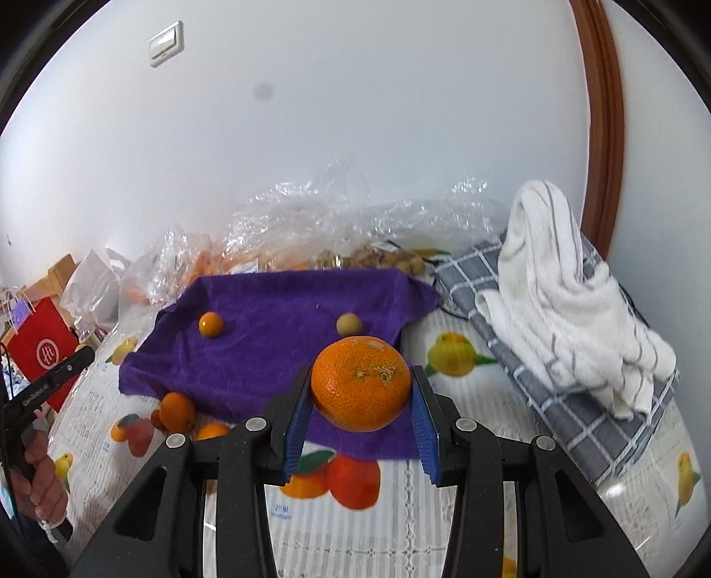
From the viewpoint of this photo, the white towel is 19.1 centimeters away.
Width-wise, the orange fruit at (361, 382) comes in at 3.9 centimeters.
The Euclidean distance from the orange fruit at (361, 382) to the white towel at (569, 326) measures 20.6 centimeters.
